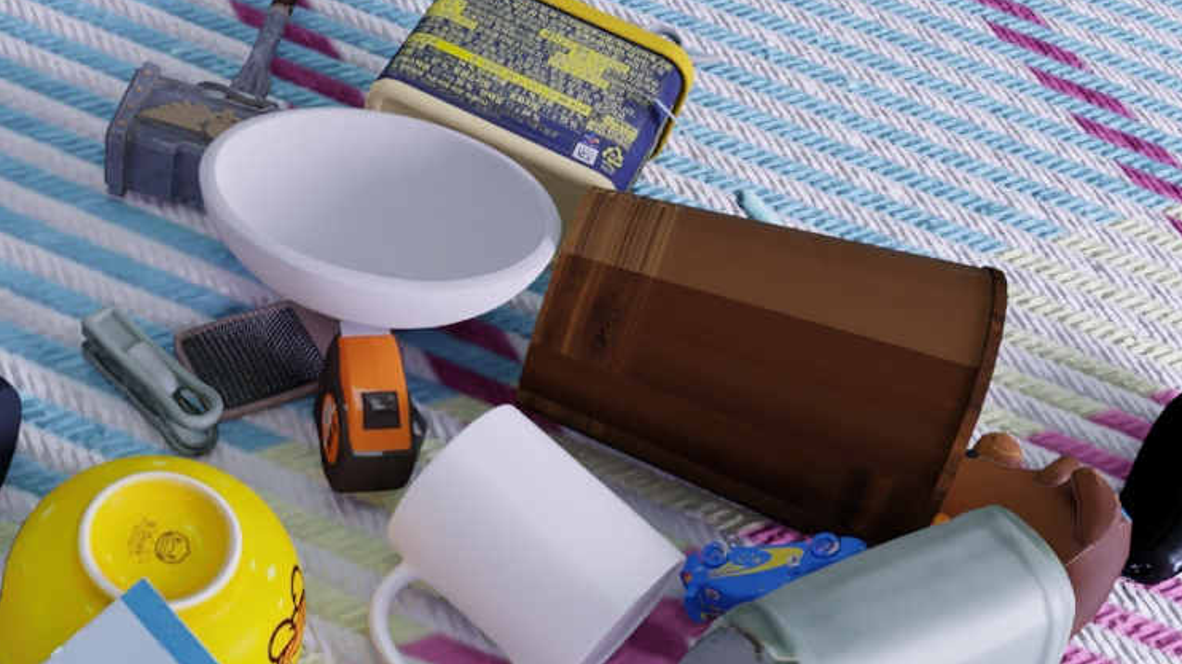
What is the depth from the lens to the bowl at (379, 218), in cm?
60.8
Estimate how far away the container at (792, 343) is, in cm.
61.6
